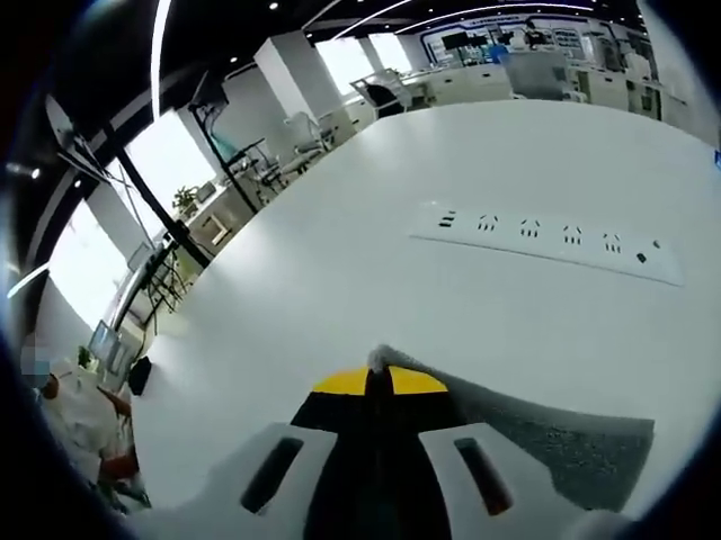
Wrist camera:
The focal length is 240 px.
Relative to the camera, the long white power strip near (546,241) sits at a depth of 0.164 metres.
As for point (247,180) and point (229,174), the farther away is point (247,180).
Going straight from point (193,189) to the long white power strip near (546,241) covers 3.276 metres.
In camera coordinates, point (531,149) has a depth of 0.268 metres.
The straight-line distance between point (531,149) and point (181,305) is 0.727 metres.
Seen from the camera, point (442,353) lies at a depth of 0.146 metres.
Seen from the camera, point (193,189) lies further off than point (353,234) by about 1.950 metres.
